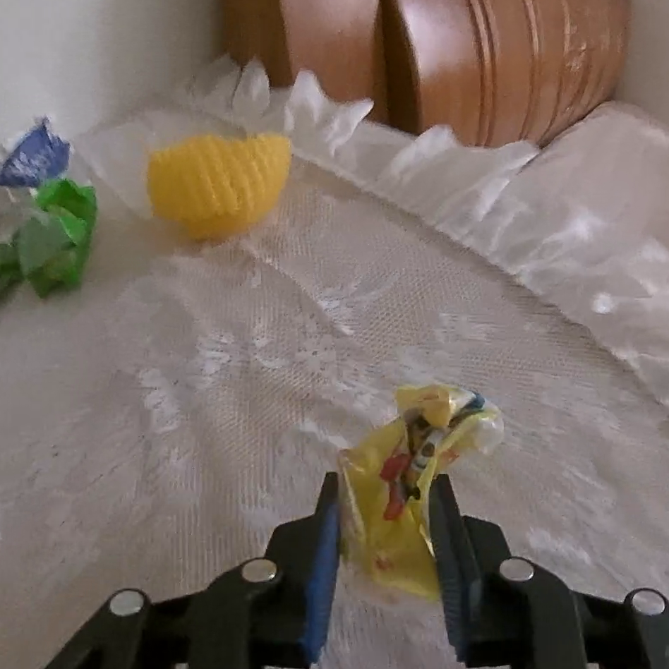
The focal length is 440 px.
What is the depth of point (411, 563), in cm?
11.3
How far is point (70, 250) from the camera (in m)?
0.177
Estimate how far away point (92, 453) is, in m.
0.161
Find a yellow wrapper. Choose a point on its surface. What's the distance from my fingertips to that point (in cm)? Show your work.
Where the fingertips would meet: pixel (383, 502), depth ~ 13.1 cm
Yellow wrapper: pixel (390, 471), depth ~ 12.5 cm
Forward = object depth - fingertip depth = 12.5 - 13.1 = -0.6 cm
Right of the fingertips ~ 0.2 cm
Down from the fingertips ~ -1.1 cm
Straight-line distance = sqrt(forward**2 + right**2 + down**2) = sqrt((-0.6)**2 + 0.2**2 + (-1.1)**2) = 1.3 cm
